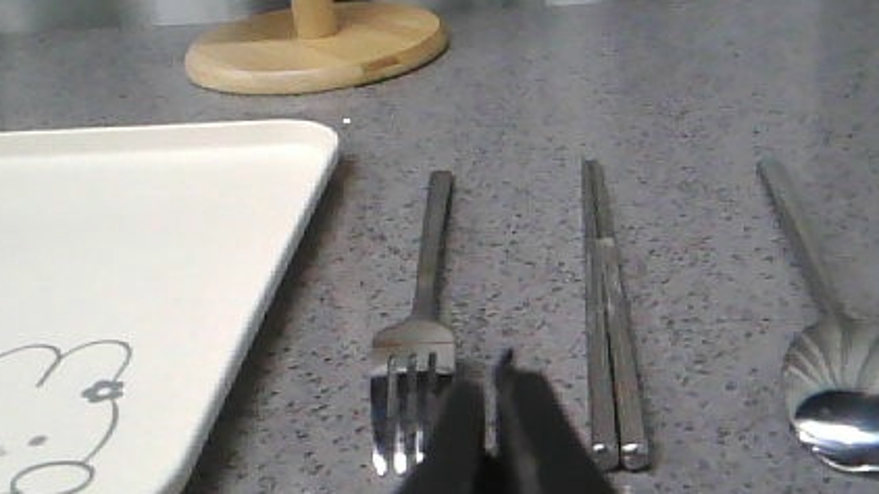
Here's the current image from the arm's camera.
Query: Please estimate how far the tray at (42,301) lies ahead of the gripper tips along its pointing axis.
Result: The tray is 8.3 inches ahead.
Query: Estimate how much forward motion is left before the fingertips come level with the handle at (440,182).
Result: About 11.3 inches.
Query: How much approach distance remains between the fingertips and the fork?
Result: The fork: 5.8 inches.
